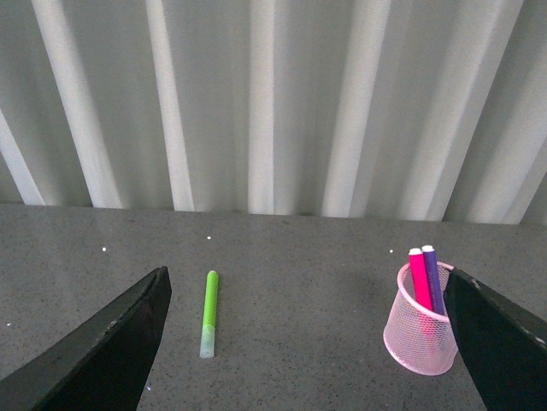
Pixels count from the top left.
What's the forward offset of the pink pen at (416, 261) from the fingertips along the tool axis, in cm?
20.3 cm.
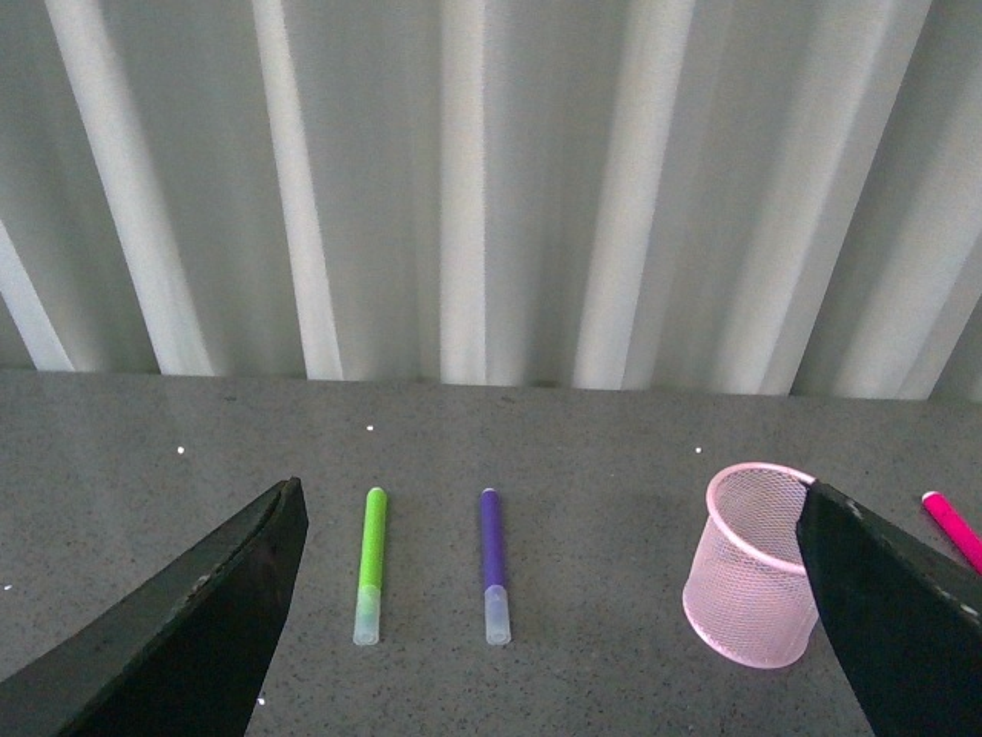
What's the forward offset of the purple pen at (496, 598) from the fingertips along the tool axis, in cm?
20.3 cm.
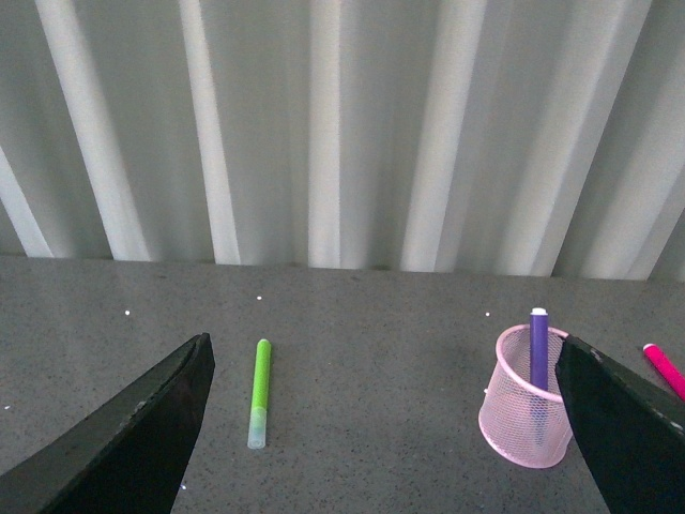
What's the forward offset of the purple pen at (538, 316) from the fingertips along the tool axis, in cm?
22.9 cm.
